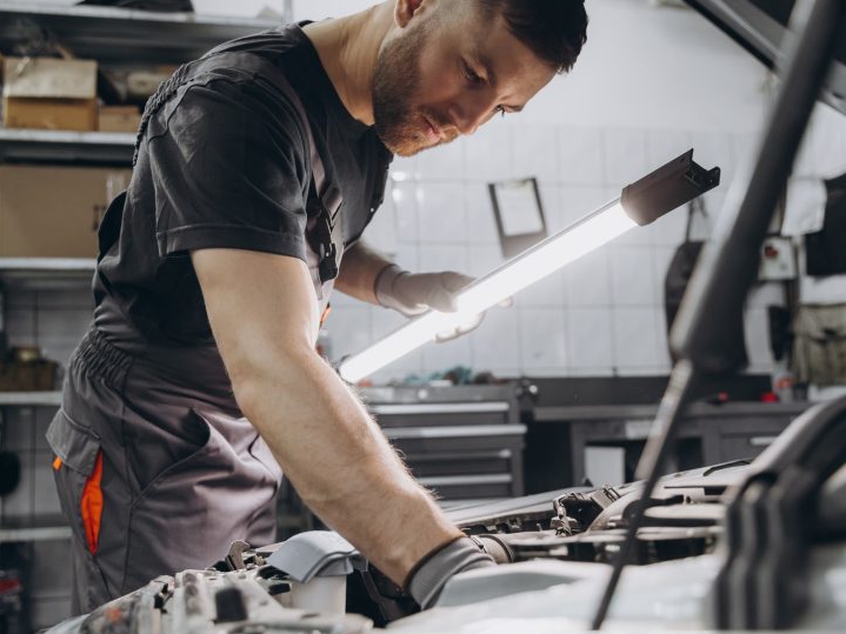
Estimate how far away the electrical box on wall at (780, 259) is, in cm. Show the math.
Opposite edges: (778, 236), (778, 282)
Physical size ≈ 22.5 cm
Size in the image = 282 - 236 = 46 px
Focal length ≈ 890 px
Distance from the camera = focal length * physical size / size in the image = 890 * 22.5 / 46 = 435.3 cm
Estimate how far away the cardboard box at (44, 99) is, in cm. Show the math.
Opposite edges: (1, 94), (97, 94)
Physical size ≈ 34.1 cm
Size in the image = 97 - 1 = 96 px
Distance from the camera = focal length * physical size / size in the image = 890 * 34.1 / 96 = 316.1 cm
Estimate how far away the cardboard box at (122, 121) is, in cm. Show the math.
Opposite edges: (98, 117), (140, 120)
Physical size ≈ 15.6 cm
Size in the image = sqrt((140 - 98)^2 + (120 - 117)^2) = 42 px
Distance from the camera = focal length * physical size / size in the image = 890 * 15.6 / 42 = 330.6 cm
